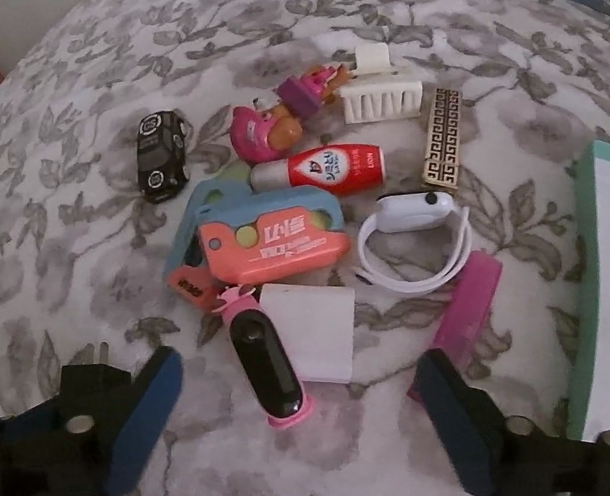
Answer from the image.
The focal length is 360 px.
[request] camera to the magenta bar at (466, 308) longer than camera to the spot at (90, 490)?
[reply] yes
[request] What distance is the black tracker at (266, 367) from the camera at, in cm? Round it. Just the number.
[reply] 13
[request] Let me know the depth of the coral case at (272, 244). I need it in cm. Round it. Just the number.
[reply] 16
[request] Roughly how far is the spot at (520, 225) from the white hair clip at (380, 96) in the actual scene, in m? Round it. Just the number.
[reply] 0.11
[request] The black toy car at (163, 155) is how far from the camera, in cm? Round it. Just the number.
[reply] 22
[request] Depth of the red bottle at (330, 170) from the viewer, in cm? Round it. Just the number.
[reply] 19
